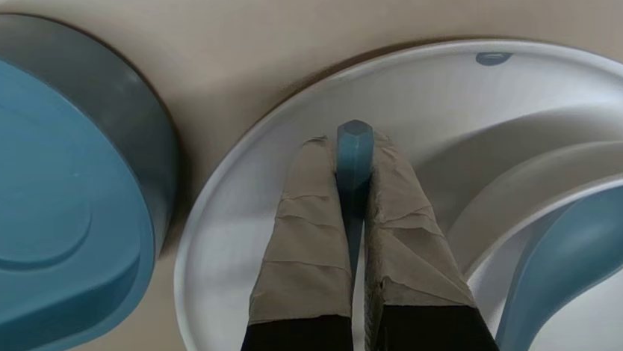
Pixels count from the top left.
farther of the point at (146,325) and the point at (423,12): point at (146,325)
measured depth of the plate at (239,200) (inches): 7.9
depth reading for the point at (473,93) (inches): 7.1
